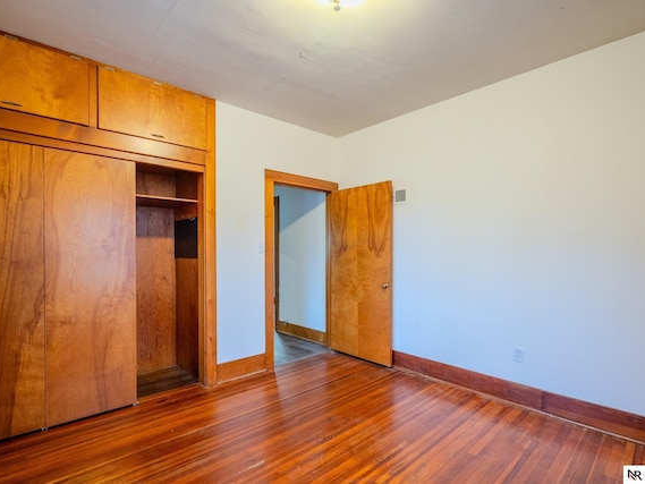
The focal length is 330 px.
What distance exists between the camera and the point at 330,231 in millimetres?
4268

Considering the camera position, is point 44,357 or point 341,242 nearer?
point 44,357

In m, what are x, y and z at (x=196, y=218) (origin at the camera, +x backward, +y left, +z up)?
(-3.22, 1.21, 0.23)

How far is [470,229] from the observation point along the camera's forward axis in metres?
3.02

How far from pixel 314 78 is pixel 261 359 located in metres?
2.75

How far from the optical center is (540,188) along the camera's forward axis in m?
2.62

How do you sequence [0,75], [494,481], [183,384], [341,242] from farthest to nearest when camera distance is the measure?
1. [341,242]
2. [183,384]
3. [0,75]
4. [494,481]

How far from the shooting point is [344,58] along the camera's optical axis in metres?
2.49

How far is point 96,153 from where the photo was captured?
257cm

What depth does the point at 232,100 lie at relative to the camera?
323 centimetres

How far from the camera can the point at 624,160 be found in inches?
88.2

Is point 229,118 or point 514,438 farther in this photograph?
point 229,118

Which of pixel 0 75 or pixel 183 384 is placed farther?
pixel 183 384

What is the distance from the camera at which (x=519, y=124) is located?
107 inches

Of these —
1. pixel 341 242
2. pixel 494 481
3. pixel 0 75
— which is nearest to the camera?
pixel 494 481

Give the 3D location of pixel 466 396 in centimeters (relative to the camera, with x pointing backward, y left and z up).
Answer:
(-287, -126, -135)

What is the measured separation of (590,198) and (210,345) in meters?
3.35

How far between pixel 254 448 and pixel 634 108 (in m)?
3.39

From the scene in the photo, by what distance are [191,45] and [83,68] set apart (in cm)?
87

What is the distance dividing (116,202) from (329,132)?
2.48m

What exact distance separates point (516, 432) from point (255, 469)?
69.9 inches

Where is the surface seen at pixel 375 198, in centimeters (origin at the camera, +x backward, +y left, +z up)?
(-367, -59, 48)

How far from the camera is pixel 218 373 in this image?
10.4 ft
